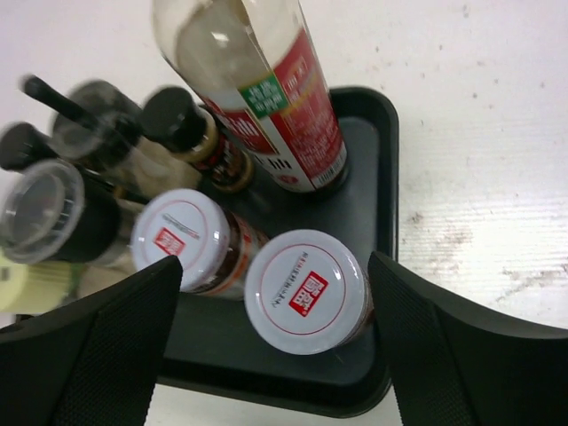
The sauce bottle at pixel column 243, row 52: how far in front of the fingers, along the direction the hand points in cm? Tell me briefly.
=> Looks like 5.7 cm.
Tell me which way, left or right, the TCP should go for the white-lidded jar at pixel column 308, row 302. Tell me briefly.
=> Right, as far as I can tell.
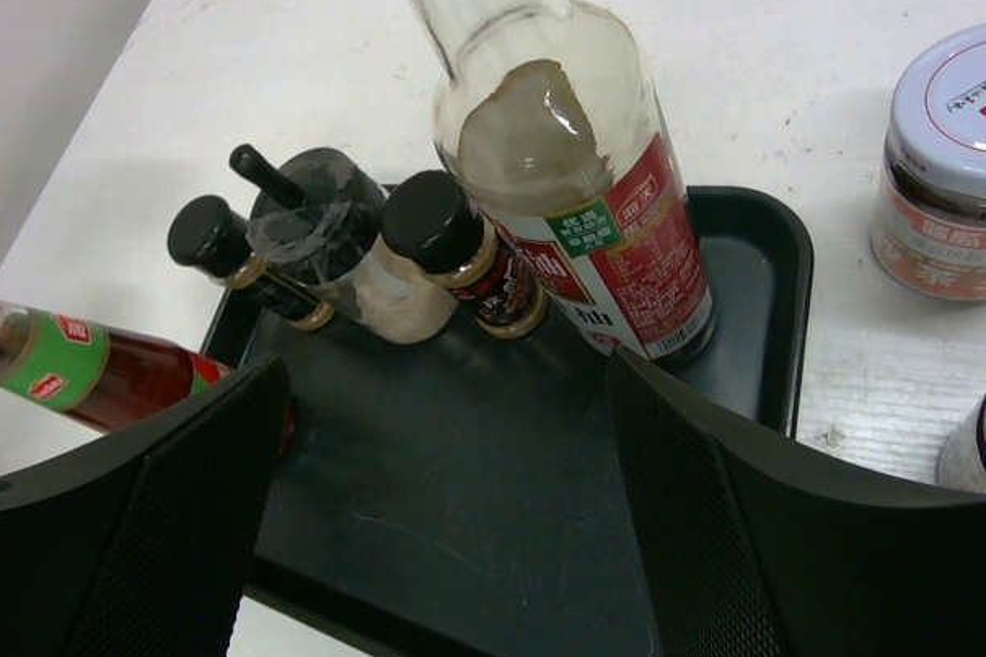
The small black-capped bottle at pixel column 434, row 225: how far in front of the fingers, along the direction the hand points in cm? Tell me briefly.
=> Looks like 10.3 cm.
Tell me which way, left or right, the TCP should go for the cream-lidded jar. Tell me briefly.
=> Right, as far as I can tell.
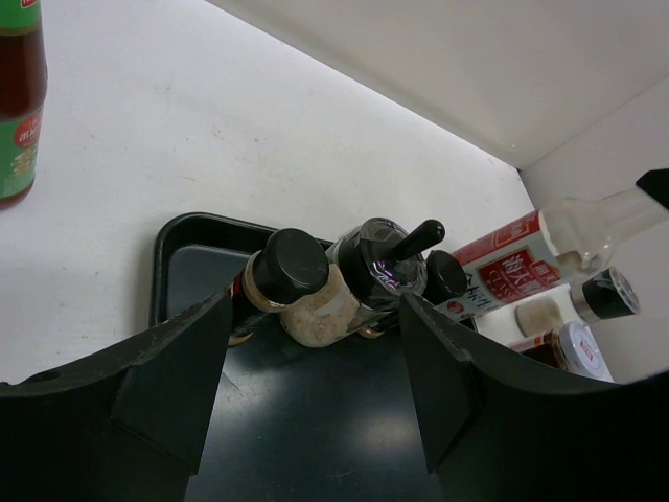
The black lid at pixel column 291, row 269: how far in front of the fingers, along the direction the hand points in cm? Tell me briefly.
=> Looks like 5.4 cm.
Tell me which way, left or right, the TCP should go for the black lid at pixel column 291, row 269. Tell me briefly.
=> Left, as far as I can tell.
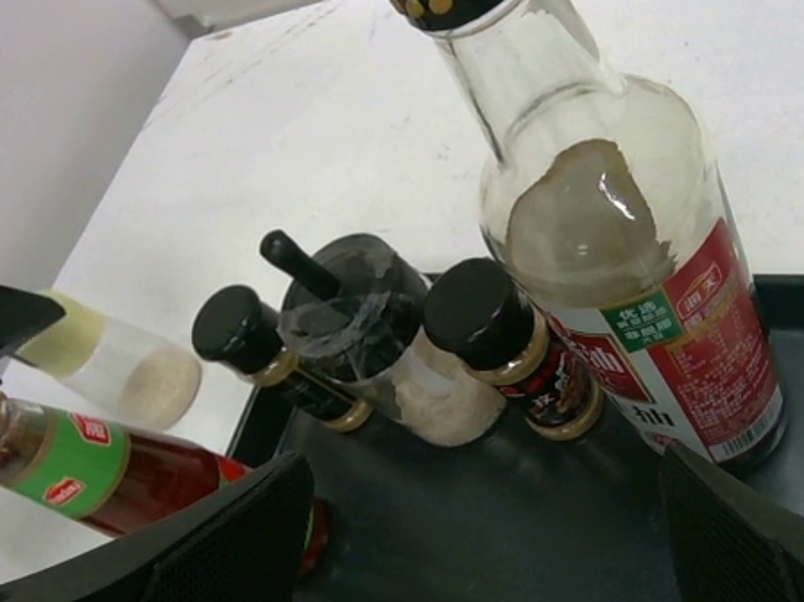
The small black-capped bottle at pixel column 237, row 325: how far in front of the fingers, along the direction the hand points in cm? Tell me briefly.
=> Looks like 15.0 cm.
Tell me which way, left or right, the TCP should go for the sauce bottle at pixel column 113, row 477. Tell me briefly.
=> Left, as far as I can tell.
